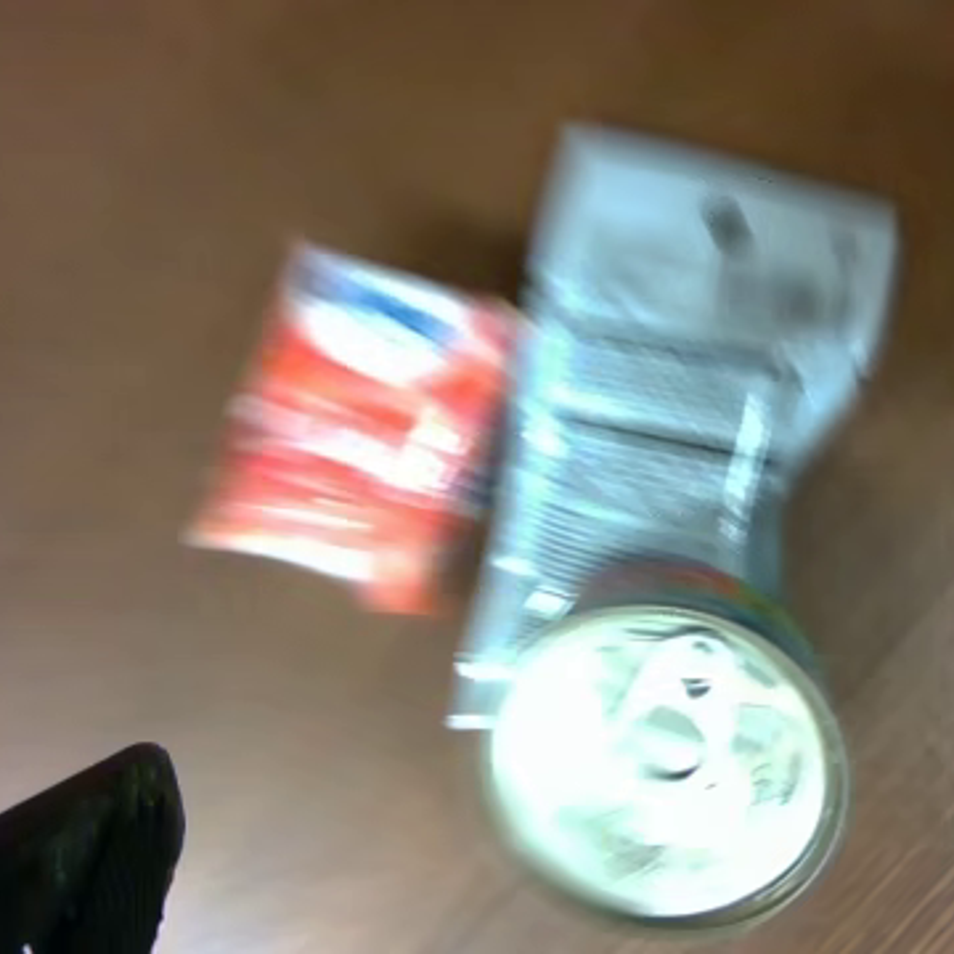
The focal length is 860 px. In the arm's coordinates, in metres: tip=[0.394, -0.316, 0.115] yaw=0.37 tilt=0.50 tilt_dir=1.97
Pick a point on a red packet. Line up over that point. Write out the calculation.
Red packet: at (369, 401)
Where the gripper would land: (601, 670)
Gap right in the picture ~ -0.052 m
Gap up in the picture ~ 0.058 m
Picture right, in the arm's axes = (cos(yaw), sin(yaw)) = (cos(0.37), sin(0.37)) = (0.932, 0.362)
Picture up, in the arm's axes = (-sin(yaw), cos(yaw)) = (-0.362, 0.932)
Move = gap right * picture right + gap up * picture up = -0.052 * (0.932, 0.362) + 0.058 * (-0.362, 0.932) = (-0.069, 0.035) m
Target = tip + move = (0.394, -0.316) + (-0.069, 0.035) = (0.325, -0.281) m
Length of the move = sqrt((-0.069)**2 + 0.035**2) = 0.077 m
Lined up before the move (within 0.02 m)? 0.077 >= 0.02, so no
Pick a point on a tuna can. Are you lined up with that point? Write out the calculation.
Tuna can: at (663, 743)
Where the gripper would land: (601, 670)
Gap right in the picture ~ 0.014 m
Gap up in the picture ~ -0.015 m
Picture right, in the arm's axes = (cos(yaw), sin(yaw)) = (cos(0.37), sin(0.37)) = (0.932, 0.362)
Picture up, in the arm's axes = (-sin(yaw), cos(yaw)) = (-0.362, 0.932)
Move = gap right * picture right + gap up * picture up = 0.014 * (0.932, 0.362) + (-0.015) * (-0.362, 0.932) = (0.018, -0.009) m
Target = tip + move = (0.394, -0.316) + (0.018, -0.009) = (0.412, -0.325) m
Length of the move = sqrt(0.018**2 + (-0.009)**2) = 0.02012 m
Lined up (within 0.02 m)? 0.02012 >= 0.02, so no
